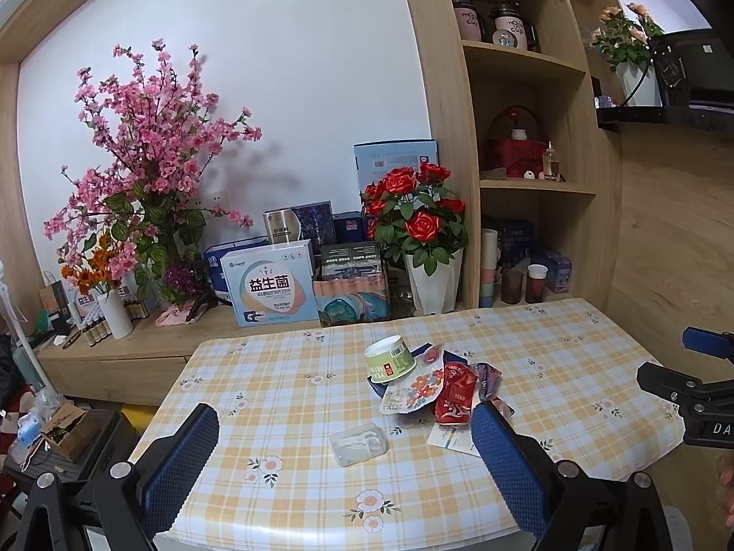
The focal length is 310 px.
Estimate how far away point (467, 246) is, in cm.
78.8
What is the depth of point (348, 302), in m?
0.831
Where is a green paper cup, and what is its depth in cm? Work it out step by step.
Position in the image: (390, 358)
Opposite edges: (368, 369), (408, 349)
Apparent size = √((408 − 368)² + (369 − 349)²) = 45 px
Actual size ≈ 7.3 cm
Distance from the camera = focal length × actual size ÷ apparent size = 310 × 7.3 ÷ 45 = 50.3 cm
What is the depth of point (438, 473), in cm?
39.7
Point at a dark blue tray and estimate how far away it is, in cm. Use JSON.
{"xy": [379, 388], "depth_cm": 54.0}
